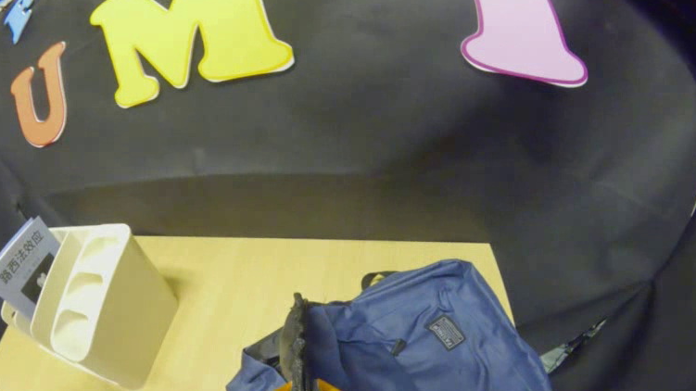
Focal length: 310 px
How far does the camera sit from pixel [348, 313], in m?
0.366 m

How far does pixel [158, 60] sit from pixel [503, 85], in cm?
51.5 cm

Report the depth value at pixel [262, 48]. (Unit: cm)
38.6 cm

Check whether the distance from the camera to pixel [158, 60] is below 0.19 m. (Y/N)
N

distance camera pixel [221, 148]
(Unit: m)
0.476 m

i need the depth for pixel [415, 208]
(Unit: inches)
19.8 in

